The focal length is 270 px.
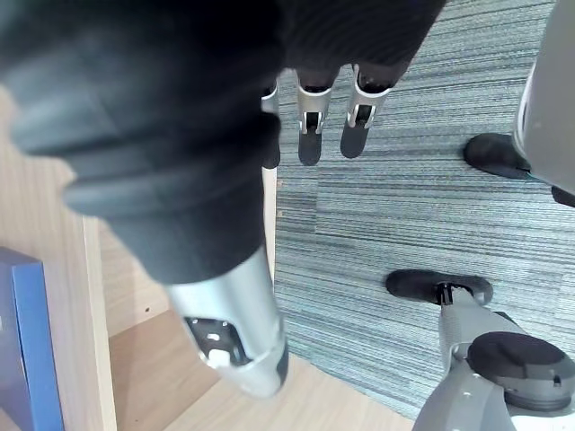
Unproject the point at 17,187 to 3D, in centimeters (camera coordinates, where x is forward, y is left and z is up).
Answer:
(40.5, 39.1, 5.8)

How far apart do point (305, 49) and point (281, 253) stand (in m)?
0.686

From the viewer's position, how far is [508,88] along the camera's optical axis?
466 millimetres

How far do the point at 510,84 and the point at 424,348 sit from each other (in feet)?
1.742

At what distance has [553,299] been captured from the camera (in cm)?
47.3

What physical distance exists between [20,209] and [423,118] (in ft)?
2.336

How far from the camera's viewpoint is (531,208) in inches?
18.67

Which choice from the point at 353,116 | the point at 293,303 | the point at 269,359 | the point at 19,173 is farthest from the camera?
the point at 293,303

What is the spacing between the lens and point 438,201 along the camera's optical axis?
1.776 ft

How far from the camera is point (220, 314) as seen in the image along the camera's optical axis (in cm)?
6.2

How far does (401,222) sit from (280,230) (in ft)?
0.976

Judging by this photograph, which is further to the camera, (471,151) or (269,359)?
(471,151)

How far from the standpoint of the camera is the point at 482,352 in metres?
0.254

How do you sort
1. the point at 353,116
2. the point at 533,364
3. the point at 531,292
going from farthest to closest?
the point at 531,292, the point at 533,364, the point at 353,116

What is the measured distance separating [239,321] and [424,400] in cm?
72.9

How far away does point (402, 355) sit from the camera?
2.015 feet

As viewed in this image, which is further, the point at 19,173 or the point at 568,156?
the point at 19,173

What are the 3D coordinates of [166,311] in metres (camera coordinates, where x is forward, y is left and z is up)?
(0.798, 0.330, -0.249)

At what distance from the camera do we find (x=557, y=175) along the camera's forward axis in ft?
0.600

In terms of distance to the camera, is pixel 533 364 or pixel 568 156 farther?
pixel 533 364

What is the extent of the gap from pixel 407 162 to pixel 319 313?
0.416 m

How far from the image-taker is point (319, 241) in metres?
0.680

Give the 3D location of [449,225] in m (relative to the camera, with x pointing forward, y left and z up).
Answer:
(0.538, -0.335, 0.000)
